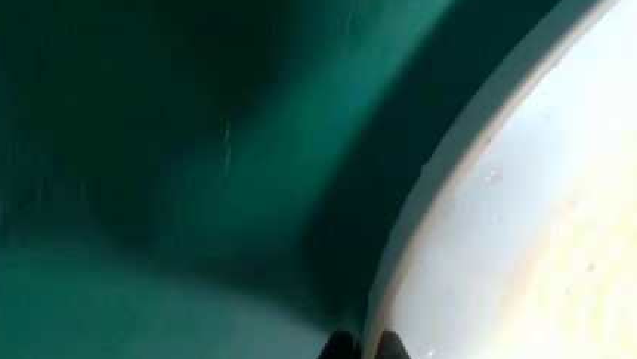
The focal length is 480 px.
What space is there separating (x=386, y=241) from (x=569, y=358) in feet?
0.196

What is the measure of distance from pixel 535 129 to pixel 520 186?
0.037ft

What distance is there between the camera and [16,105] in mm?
71

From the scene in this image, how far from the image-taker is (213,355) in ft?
0.324

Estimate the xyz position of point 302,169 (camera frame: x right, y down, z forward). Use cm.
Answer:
(-0.2, -0.2, 8.0)

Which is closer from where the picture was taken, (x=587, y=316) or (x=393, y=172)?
(x=393, y=172)

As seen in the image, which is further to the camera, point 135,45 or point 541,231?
point 541,231

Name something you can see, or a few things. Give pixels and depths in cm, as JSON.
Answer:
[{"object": "plate", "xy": [627, 213], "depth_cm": 9.0}]

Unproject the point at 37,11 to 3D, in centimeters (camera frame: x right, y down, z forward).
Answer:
(-3.6, -2.2, 6.5)

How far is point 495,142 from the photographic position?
80mm

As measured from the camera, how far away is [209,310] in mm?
93

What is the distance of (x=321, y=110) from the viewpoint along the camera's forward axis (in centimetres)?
7.5

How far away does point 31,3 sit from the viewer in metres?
0.065

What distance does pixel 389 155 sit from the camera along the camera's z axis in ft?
0.264

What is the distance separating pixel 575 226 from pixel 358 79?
0.053 meters

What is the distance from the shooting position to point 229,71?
7.1 centimetres
